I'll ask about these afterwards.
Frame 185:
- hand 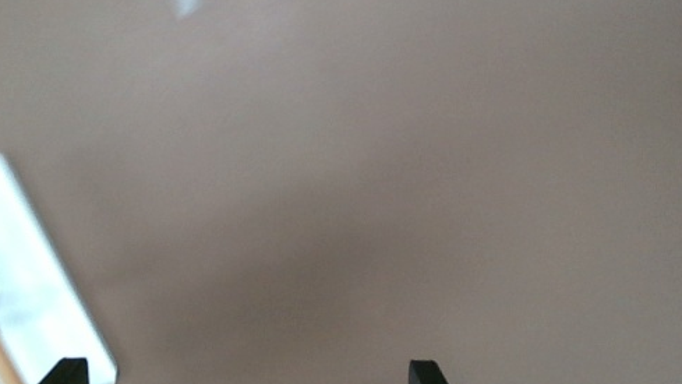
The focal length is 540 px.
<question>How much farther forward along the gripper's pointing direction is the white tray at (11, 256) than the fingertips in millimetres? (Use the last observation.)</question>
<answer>327</answer>
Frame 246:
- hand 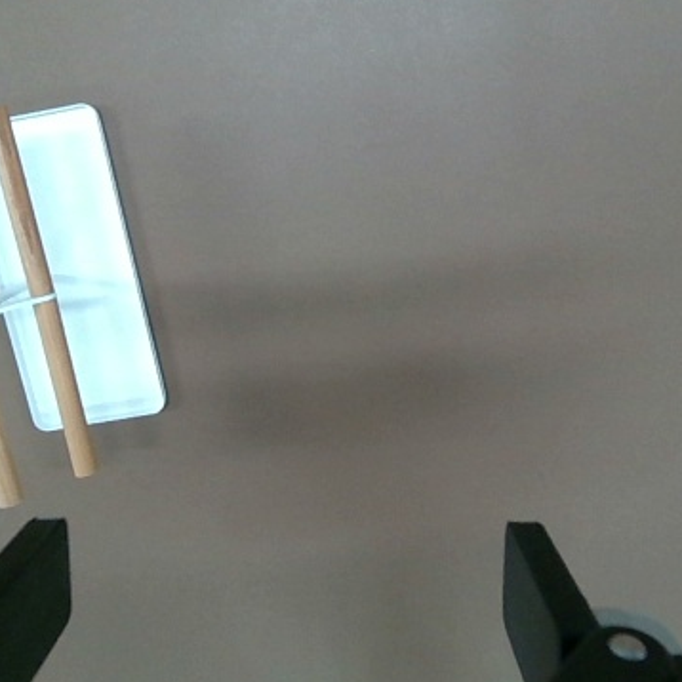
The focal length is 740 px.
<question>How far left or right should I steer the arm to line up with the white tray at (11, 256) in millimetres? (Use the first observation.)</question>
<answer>left by 243</answer>
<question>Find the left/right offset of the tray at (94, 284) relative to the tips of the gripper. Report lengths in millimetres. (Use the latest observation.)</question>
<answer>left by 174</answer>
